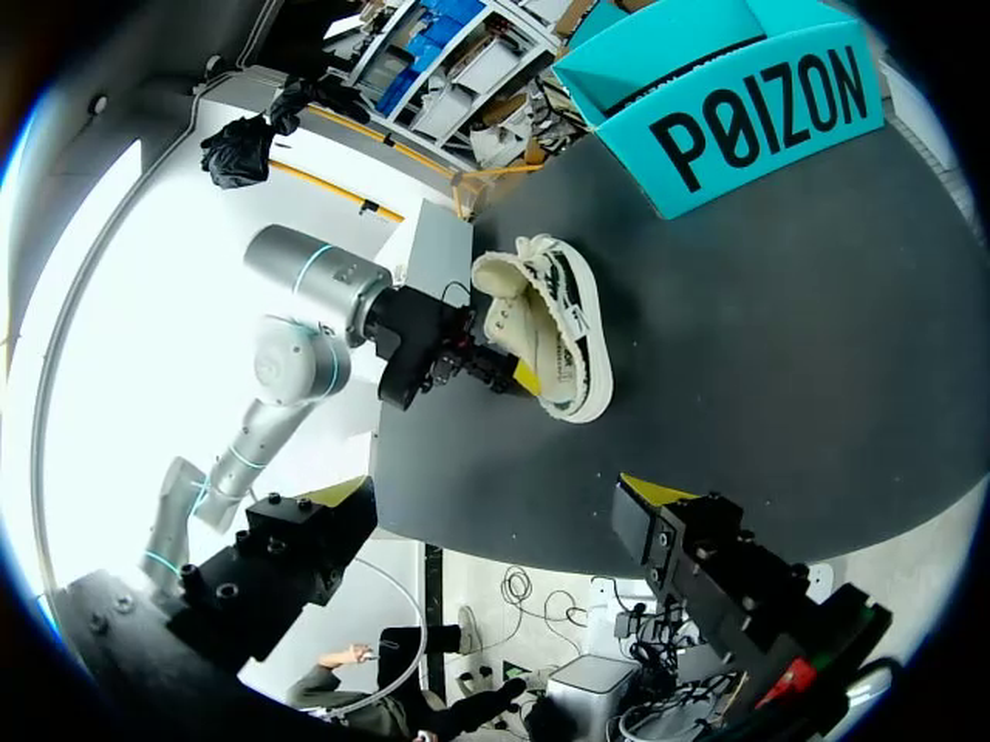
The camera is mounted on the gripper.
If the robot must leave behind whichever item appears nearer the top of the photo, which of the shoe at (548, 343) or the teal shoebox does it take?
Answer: the shoe
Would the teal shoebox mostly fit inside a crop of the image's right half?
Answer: yes
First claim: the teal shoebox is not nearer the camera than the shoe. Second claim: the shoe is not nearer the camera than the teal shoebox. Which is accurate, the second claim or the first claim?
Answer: the second claim
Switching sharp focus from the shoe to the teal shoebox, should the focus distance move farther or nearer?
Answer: nearer
